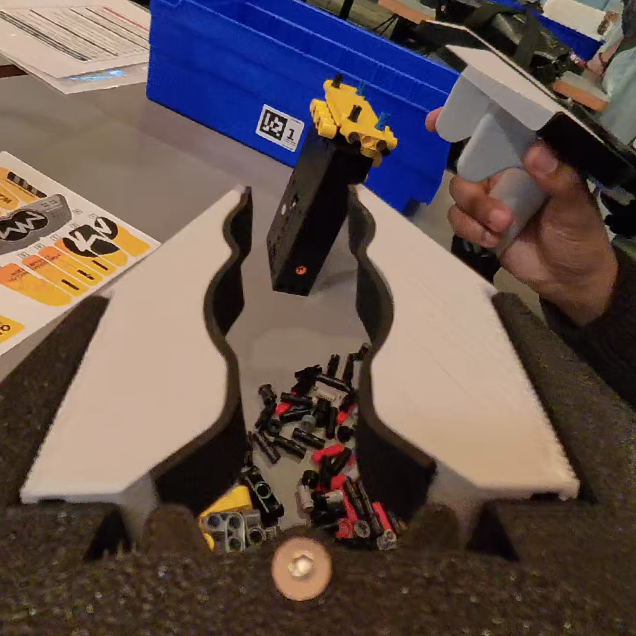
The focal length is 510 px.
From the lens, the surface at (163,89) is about 44.1 cm away.
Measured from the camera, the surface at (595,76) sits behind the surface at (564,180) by 143.5 cm.
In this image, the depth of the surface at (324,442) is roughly 25.6 cm.
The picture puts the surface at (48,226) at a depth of 29.1 cm.
